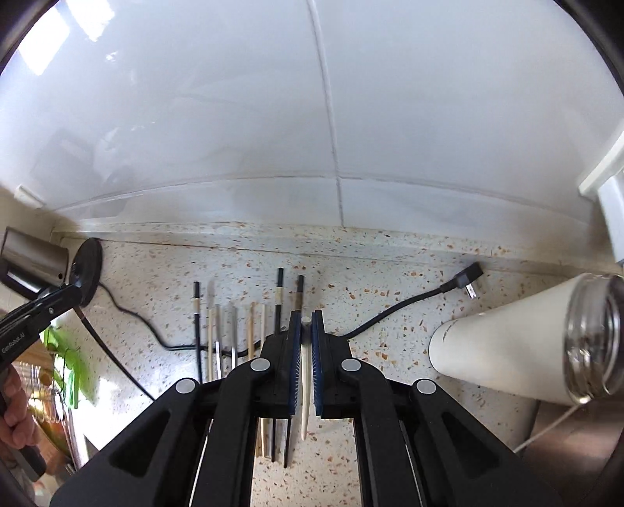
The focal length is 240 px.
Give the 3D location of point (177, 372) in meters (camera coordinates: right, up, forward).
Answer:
(-0.178, -0.152, 0.269)

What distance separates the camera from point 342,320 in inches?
10.23

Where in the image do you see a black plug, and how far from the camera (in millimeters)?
(468, 274), 221 millimeters

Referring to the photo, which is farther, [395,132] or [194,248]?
[194,248]

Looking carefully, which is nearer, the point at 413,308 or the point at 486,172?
the point at 486,172

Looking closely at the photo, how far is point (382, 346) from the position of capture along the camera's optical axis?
24.2cm

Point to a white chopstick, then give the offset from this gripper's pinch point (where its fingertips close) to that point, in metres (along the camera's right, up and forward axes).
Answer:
(305, 390), offset (-0.003, -0.105, 0.108)

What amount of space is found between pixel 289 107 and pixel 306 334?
0.397 feet

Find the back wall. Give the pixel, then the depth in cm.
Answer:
[273,156], 15.6 cm

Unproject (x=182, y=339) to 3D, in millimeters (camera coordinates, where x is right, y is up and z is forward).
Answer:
(-170, -106, 284)

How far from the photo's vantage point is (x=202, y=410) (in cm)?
6.3

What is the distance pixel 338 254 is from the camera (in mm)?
275

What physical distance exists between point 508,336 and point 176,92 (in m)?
0.238

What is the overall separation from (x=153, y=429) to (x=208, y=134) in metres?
0.165

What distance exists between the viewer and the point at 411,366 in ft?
0.751

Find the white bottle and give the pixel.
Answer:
[507,351]

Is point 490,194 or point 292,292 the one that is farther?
point 292,292

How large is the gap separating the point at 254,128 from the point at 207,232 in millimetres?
177

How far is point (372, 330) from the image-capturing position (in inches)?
9.84

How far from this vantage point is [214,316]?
0.287 metres

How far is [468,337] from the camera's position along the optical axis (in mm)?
149
